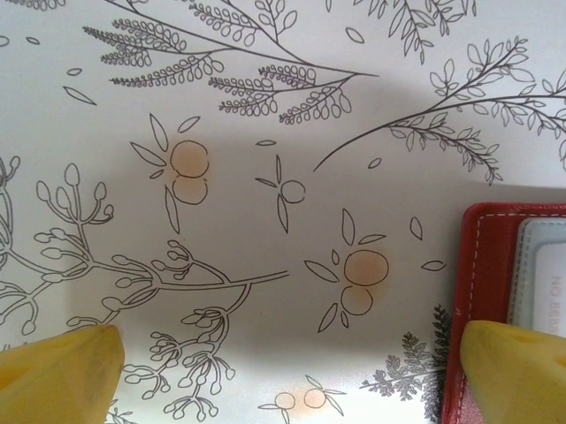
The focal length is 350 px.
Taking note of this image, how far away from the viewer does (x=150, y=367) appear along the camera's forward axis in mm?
102

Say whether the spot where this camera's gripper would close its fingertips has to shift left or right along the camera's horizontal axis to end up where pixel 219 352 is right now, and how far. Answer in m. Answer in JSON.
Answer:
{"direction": "left", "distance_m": 0.021}

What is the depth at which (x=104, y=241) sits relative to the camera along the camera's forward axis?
0.317 feet

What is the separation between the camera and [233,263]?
0.322 feet

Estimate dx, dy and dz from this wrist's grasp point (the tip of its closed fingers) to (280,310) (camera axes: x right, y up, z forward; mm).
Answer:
(-3, 6, 7)

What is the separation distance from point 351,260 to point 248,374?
0.152 ft

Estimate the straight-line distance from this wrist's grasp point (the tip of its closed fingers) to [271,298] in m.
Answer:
0.01

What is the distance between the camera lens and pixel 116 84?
0.09m

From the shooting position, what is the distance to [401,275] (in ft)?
0.33

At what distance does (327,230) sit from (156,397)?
73 millimetres

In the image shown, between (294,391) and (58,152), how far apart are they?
9.6cm

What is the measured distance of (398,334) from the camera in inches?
4.01

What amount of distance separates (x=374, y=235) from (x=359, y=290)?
0.055 ft

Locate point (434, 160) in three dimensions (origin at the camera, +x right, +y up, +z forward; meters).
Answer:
(0.041, 0.014, 0.095)

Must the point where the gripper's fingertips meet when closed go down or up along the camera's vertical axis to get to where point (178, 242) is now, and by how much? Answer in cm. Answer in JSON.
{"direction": "up", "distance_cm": 2.6}

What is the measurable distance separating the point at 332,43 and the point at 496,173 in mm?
58

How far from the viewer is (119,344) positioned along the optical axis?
93 millimetres

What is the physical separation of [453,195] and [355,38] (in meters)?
0.05

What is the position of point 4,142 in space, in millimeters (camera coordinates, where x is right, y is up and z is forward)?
(-76, 19, 93)

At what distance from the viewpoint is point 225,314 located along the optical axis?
100mm

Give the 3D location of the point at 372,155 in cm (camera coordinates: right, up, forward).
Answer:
(2.4, 1.6, 9.4)

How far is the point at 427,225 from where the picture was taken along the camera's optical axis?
3.84 inches
